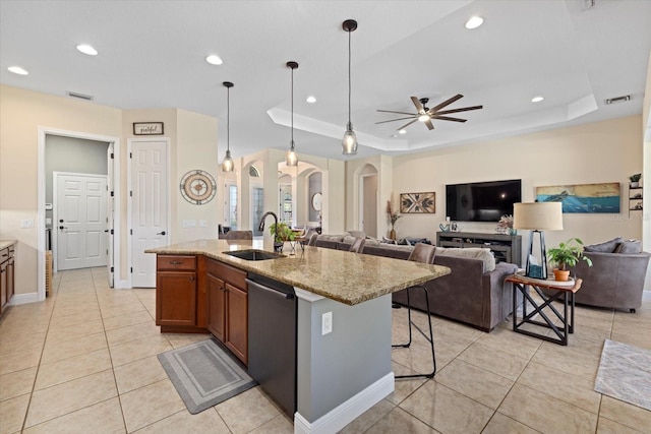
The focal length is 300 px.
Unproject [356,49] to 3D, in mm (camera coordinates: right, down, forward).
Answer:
(297, -1607, 2830)

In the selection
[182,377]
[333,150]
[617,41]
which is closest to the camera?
[182,377]

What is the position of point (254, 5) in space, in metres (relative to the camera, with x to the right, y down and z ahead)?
(-0.55, -1.64, 2.29)

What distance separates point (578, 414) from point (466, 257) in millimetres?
1557

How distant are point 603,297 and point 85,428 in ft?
17.3

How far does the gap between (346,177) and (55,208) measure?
22.4ft

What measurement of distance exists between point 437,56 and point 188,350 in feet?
13.3

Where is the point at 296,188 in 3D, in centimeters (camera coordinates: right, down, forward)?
(-98, -96, 995)

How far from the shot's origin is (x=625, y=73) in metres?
3.30

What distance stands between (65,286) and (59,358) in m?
3.01

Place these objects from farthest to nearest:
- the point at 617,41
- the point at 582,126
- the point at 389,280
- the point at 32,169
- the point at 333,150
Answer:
the point at 333,150 → the point at 582,126 → the point at 32,169 → the point at 617,41 → the point at 389,280

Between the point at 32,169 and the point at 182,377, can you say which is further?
the point at 32,169

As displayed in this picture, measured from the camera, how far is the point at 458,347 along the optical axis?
2.73 meters

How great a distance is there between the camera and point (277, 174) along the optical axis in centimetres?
738

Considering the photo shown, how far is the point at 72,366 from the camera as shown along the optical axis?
7.72ft

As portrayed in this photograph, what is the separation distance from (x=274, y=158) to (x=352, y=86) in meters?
3.37

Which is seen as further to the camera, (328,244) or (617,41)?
(328,244)

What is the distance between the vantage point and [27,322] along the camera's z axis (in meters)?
3.21

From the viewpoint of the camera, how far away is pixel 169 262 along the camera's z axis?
9.48 ft

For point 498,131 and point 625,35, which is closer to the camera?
point 625,35

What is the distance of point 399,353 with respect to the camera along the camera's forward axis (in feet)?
8.53

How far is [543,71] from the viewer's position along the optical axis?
382cm

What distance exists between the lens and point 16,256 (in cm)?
385
